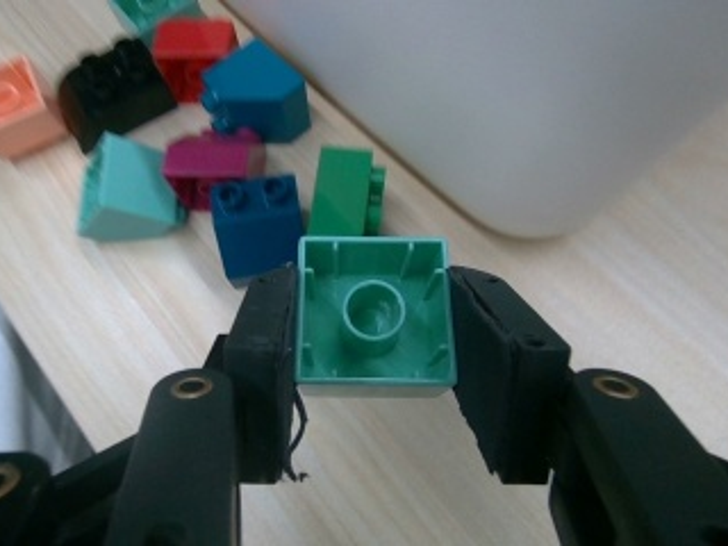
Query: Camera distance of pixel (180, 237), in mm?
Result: 202 mm
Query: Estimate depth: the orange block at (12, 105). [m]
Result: 0.20 m
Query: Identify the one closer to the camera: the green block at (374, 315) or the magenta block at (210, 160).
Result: The green block
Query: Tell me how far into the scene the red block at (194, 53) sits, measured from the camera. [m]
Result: 0.20 m
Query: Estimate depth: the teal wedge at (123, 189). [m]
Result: 0.18 m
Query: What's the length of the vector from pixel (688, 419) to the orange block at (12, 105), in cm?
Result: 29 cm
